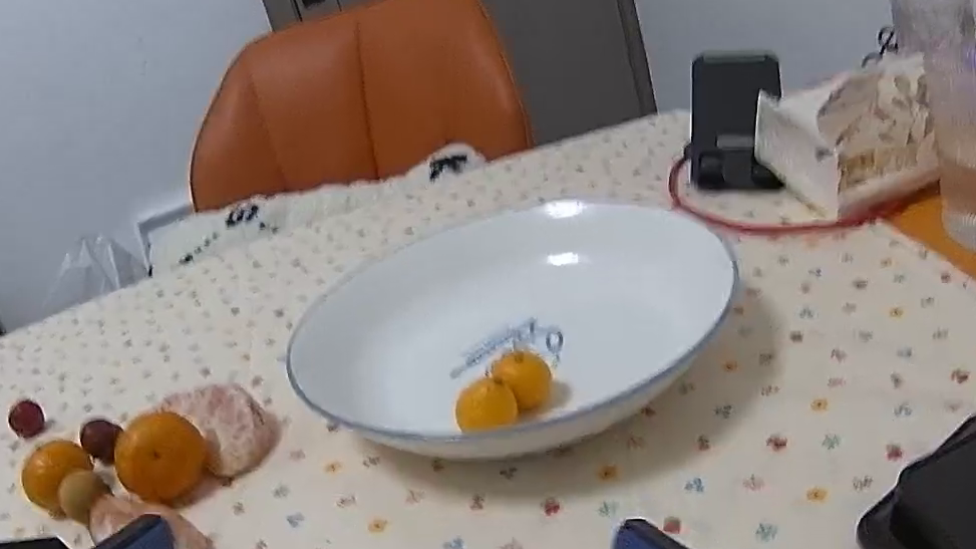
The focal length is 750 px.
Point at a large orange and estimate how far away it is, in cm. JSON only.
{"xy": [159, 455], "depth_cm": 32.2}
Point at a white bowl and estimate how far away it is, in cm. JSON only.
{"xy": [617, 292], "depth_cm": 36.0}
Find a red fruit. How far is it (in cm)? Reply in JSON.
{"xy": [26, 419], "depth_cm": 44.0}
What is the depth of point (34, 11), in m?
1.58
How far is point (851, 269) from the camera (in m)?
0.33
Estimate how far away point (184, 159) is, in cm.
180.5
